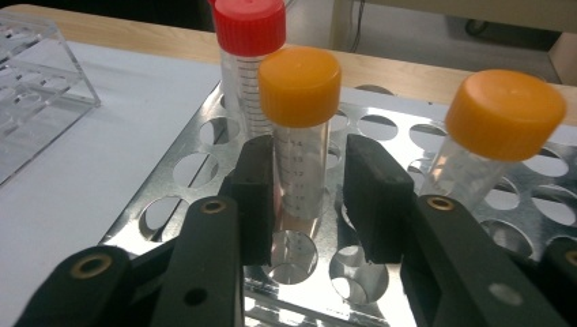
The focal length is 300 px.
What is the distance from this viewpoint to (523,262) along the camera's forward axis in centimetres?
6.7

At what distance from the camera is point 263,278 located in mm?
84

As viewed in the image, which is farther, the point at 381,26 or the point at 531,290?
the point at 381,26

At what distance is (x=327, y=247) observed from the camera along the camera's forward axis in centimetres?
8.9

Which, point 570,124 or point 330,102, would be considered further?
point 570,124

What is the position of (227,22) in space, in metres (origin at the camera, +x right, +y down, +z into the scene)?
(-0.016, -0.039, 0.081)

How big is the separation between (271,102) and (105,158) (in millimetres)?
200

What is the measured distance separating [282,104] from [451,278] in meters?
0.05

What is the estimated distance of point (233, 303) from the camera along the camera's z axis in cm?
4.8

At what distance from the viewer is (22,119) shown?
214 mm

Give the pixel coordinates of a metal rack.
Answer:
(198, 170)

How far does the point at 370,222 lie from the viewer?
80 mm

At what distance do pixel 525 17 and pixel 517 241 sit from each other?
1497mm

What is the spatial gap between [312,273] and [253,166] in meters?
0.04

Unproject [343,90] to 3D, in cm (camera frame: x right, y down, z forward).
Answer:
(5.3, -6.9, 27.7)

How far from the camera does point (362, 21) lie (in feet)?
6.23

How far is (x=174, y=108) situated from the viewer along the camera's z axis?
0.850 feet
